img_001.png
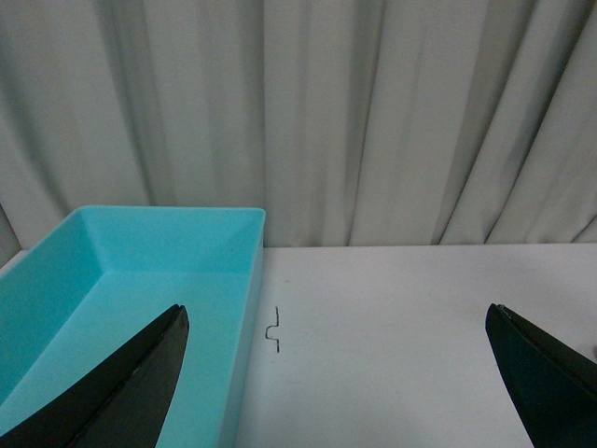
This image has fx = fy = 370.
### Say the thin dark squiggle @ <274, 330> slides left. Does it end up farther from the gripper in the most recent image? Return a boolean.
True

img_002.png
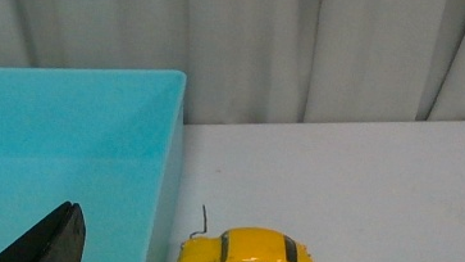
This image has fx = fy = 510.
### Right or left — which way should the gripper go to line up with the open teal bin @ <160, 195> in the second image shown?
Left.

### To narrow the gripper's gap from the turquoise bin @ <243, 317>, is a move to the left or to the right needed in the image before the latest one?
Left.

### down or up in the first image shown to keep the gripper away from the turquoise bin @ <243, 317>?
Up.

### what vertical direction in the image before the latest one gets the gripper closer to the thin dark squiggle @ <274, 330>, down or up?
Down.

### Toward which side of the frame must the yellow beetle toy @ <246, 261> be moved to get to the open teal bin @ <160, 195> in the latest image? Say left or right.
Left.

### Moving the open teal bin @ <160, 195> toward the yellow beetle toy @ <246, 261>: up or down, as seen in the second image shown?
Down.

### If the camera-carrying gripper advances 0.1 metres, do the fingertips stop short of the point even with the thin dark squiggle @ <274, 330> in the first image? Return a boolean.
True

